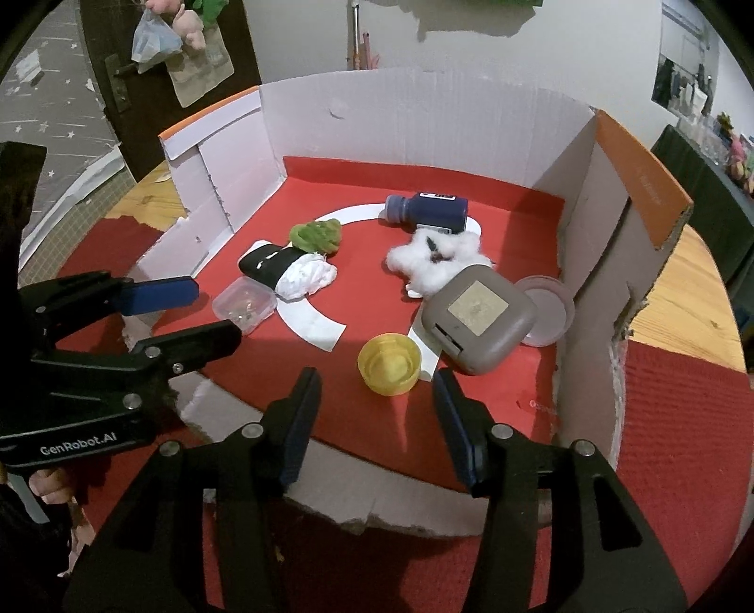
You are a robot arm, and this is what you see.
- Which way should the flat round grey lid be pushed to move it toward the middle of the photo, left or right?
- Left
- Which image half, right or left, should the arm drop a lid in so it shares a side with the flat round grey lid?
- Right
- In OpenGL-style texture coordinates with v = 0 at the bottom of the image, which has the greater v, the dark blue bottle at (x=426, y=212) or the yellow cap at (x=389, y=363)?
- The dark blue bottle
